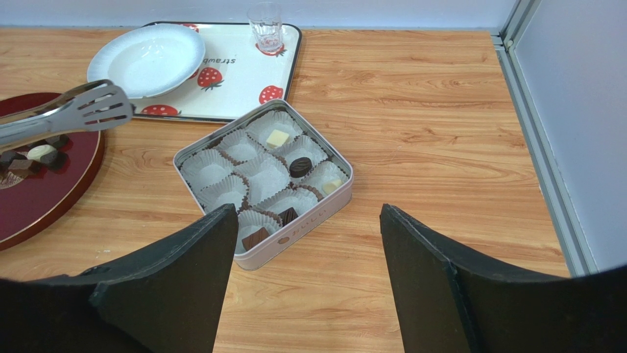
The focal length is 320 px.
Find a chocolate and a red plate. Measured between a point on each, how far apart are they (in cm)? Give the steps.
Chocolate: pixel (301, 165), depth ≈ 44.5 cm
Red plate: pixel (37, 197), depth ≈ 46.7 cm
Gap across the image ≈ 39.7 cm
Depth gap = 46.7 - 44.5 = 2.2 cm
Straight-line distance = √(gap across the image² + depth gap²) = √(39.7² + 2.2²) = 39.8 cm
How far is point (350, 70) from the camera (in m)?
0.58
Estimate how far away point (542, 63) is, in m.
0.56
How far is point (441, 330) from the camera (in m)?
0.08
